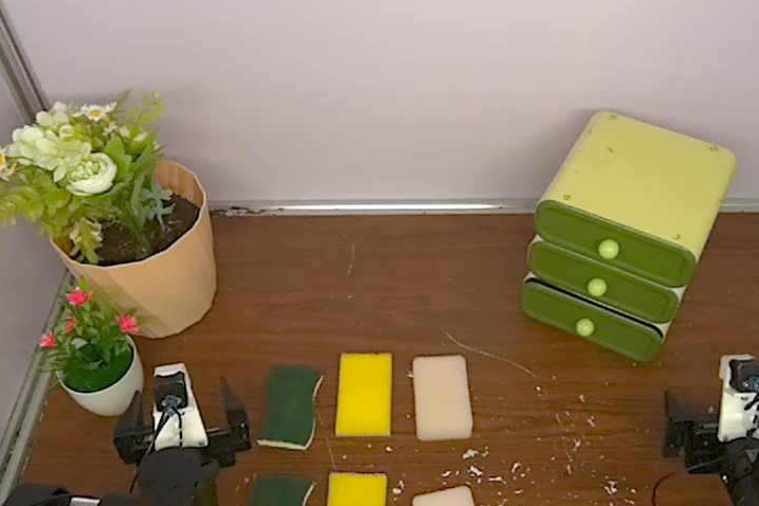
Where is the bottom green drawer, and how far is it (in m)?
(593, 324), 1.031 m
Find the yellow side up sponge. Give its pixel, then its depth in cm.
(365, 382), 101.6 cm
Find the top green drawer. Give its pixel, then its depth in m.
(594, 234), 0.927 m
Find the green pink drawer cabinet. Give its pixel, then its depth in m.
(621, 224), 0.915 m
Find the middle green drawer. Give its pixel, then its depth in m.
(578, 275), 0.975 m
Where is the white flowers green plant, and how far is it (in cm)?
(87, 175), 84.4 cm
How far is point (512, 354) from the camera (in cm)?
106.7
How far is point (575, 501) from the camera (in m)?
0.92
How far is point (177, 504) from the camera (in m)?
0.69
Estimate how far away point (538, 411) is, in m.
1.00
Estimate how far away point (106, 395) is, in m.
0.95
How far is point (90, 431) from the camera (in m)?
0.99
